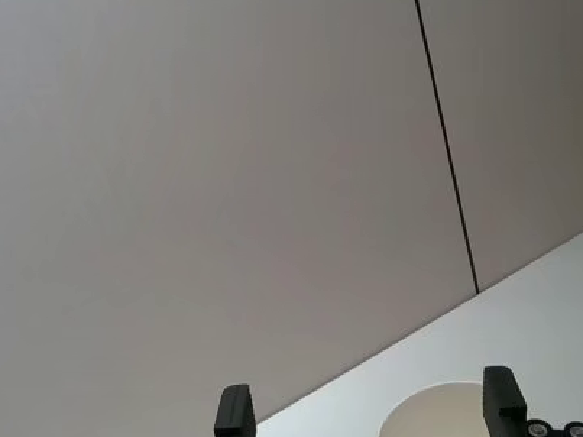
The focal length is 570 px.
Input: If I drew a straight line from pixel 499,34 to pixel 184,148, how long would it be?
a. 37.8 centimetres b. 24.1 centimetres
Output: a
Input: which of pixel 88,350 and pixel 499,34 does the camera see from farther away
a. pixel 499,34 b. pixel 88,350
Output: a
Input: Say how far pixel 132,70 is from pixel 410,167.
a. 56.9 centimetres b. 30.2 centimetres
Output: b
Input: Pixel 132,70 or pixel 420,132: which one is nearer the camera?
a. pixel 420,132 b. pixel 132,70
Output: b
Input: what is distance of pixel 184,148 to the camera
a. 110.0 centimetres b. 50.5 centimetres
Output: b
